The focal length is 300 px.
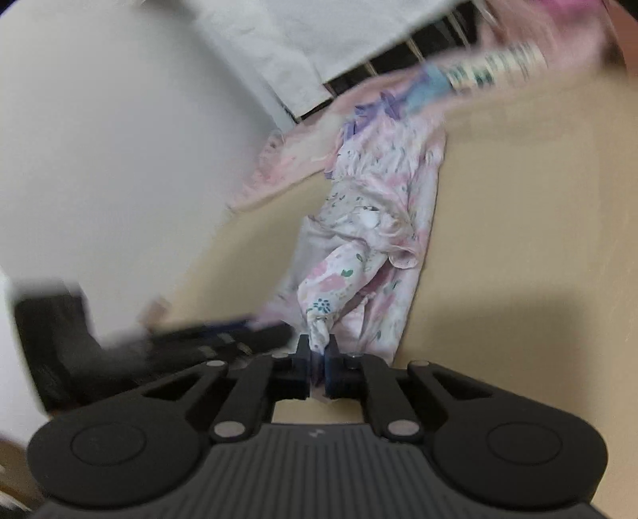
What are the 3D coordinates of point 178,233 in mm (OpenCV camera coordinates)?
(-306, -84, 598)

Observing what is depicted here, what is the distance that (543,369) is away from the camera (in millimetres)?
108

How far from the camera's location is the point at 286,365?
99mm

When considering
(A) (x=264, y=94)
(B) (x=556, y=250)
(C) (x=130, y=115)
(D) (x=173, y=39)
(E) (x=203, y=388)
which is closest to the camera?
(E) (x=203, y=388)

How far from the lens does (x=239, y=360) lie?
179mm

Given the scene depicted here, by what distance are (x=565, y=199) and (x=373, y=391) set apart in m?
0.21

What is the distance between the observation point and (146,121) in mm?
559

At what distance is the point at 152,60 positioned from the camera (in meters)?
0.57

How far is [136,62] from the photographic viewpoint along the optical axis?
52.6cm

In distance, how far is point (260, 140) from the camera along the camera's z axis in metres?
0.86

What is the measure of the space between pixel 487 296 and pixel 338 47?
69.5cm

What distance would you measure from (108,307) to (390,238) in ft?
1.67

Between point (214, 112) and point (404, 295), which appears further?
point (214, 112)

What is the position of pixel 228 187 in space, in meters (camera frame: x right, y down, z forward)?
(-0.235, -0.222, 0.732)

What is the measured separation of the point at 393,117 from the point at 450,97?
11.3 centimetres

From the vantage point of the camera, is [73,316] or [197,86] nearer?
[73,316]

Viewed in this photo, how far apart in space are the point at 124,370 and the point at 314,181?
17.72 inches

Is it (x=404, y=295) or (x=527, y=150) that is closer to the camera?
(x=404, y=295)

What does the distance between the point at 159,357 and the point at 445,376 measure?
0.14 metres

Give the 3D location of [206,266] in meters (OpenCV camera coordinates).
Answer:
(-0.208, -0.010, 0.526)

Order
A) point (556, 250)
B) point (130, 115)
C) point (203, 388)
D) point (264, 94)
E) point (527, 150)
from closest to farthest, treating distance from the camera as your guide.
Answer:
point (203, 388)
point (556, 250)
point (527, 150)
point (130, 115)
point (264, 94)

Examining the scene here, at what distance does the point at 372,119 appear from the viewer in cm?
45.1

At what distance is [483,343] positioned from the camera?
141mm
